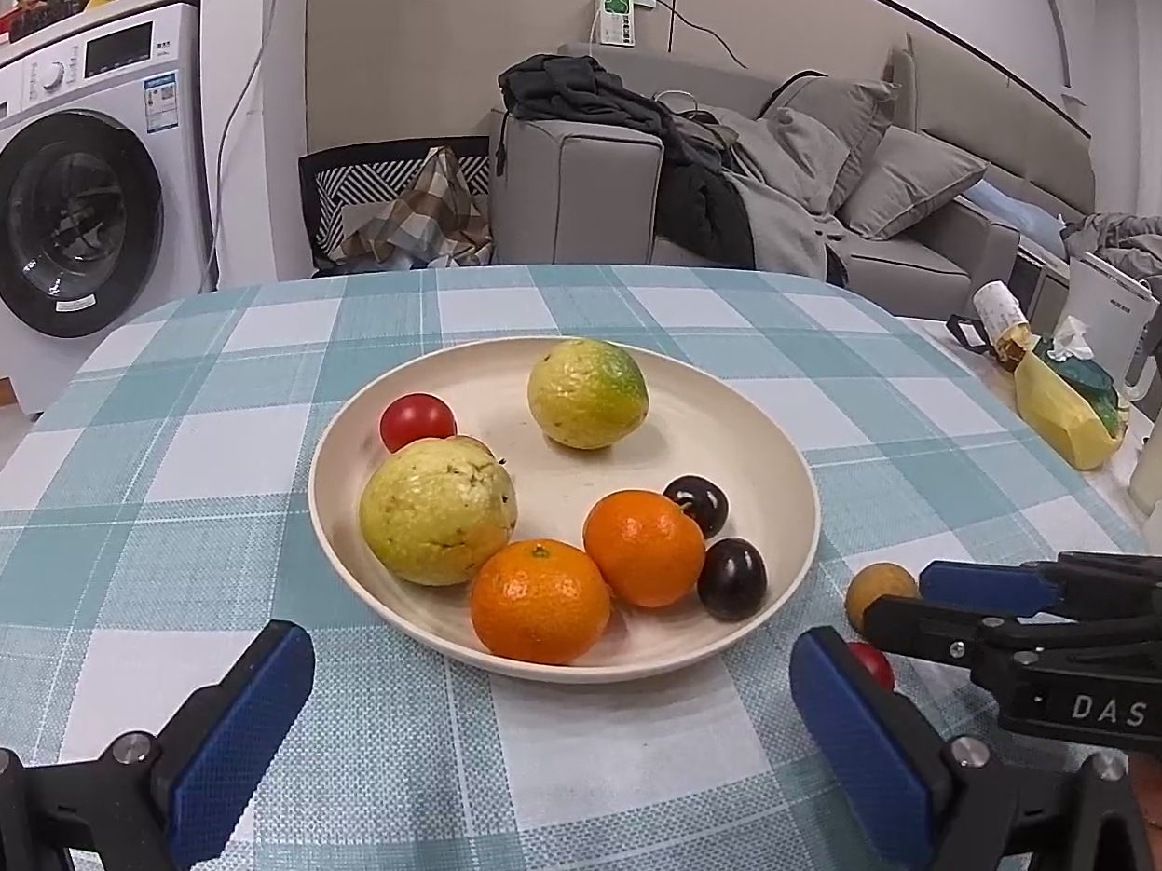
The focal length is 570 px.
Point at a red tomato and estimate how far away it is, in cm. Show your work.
Position in the image: (418, 422)
Edge pixels: (378, 429), (450, 409)
Span in the image = sqrt((450 - 378)^2 + (429 - 409)^2) = 75 px
Actual span: about 3.1 cm
Distance from the camera = focal length * actual span / span in the image = 570 * 3.1 / 75 = 23.6 cm
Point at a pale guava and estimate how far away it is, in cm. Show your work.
Position in the image: (439, 510)
Edge pixels: (382, 565), (493, 454)
Span in the image = sqrt((493 - 382)^2 + (565 - 454)^2) = 157 px
Actual span: about 4.9 cm
Distance from the camera = focal length * actual span / span in the image = 570 * 4.9 / 157 = 17.8 cm
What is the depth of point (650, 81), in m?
1.39
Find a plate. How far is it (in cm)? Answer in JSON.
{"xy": [791, 473], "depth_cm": 22.3}
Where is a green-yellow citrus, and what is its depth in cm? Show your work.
Position in the image: (588, 394)
Edge pixels: (554, 344), (619, 441)
Span in the image = sqrt((619 - 554)^2 + (441 - 344)^2) = 117 px
Actual span: about 4.9 cm
Distance from the camera = focal length * actual span / span in the image = 570 * 4.9 / 117 = 23.9 cm
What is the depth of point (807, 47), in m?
1.45
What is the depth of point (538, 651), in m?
0.15
